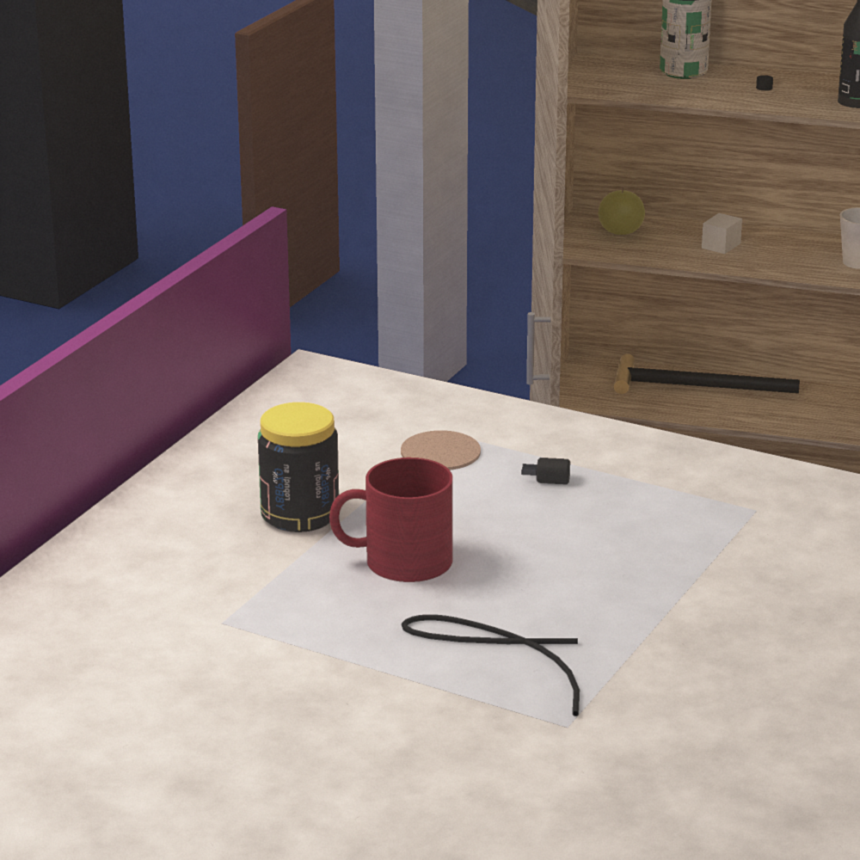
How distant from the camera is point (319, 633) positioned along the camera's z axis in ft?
7.598

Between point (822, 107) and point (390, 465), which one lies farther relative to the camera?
point (822, 107)

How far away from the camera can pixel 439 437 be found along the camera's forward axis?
2672mm

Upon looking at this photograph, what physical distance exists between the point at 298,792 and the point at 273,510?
46.3 centimetres

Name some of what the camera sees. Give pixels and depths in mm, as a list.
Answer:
- jar (297, 466): 2450 mm
- coaster (443, 448): 2649 mm

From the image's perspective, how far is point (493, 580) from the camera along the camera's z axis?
7.889 ft

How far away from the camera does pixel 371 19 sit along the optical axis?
23.313 feet

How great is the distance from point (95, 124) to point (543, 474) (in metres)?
2.880

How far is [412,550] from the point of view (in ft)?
7.823

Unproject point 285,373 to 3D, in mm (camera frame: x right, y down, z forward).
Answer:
(-171, -66, 2828)

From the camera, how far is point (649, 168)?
13.656 ft

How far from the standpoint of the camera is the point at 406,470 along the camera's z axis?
243.9 cm

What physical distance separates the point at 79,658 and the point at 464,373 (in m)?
2.740

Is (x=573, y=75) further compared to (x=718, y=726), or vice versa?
(x=573, y=75)

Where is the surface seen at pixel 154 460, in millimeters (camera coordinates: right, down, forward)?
(-303, 34, 2634)

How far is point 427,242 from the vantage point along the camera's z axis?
470.4 centimetres

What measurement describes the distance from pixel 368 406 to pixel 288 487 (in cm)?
31.1
